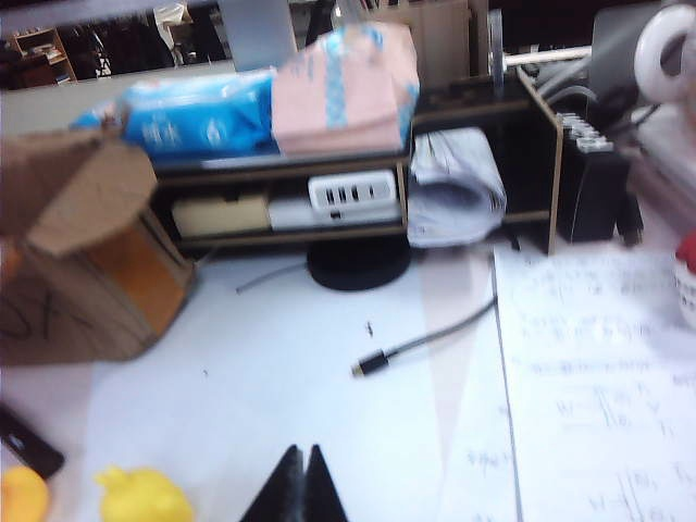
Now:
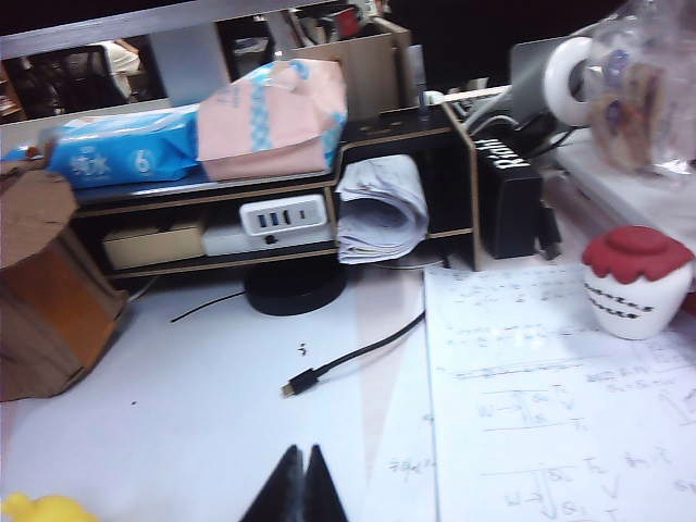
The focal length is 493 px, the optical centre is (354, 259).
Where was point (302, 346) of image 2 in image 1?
[369, 326]
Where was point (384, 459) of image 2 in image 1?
[460, 450]
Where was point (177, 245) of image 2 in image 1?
[244, 216]
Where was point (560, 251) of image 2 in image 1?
[641, 239]
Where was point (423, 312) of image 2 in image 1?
[495, 298]
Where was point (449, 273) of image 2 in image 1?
[520, 256]
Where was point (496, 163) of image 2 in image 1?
[579, 142]
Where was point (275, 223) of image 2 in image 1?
[343, 199]
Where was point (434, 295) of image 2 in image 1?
[505, 280]
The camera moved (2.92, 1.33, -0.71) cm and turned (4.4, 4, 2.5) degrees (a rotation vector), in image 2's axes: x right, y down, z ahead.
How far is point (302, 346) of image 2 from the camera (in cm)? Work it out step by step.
Same point in image 1: (369, 326)
Lens distortion: small
Corrected for the turn = (369, 326) rotated by (-4.4, -4, -2.5) degrees = (338, 365)
Shift in x = 338 - 302 = 36 px
Pixels from centre = 338 - 354 = -16 px
Depth = (focal length * move right - pixels from centre * move ahead) / shift = (493 * 2.92 - (-16) * (-0.71)) / 36 = (1439.56 - 11.36) / 36 = 1428.2 / 36 = 39.7 cm
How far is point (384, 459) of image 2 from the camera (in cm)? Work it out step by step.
Same point in image 1: (460, 450)
Lens distortion: small
Corrected for the turn = (460, 450) rotated by (-4.4, -4, -2.5) degrees = (437, 488)
Shift in x = 437 - 384 = 53 px
Pixels from centre = 437 - 354 = 83 px
Depth = (focal length * move right - pixels from centre * move ahead) / shift = (493 * 2.92 - 83 * (-0.71)) / 53 = (1439.56 - (-58.93)) / 53 = 1498.49 / 53 = 28.3 cm
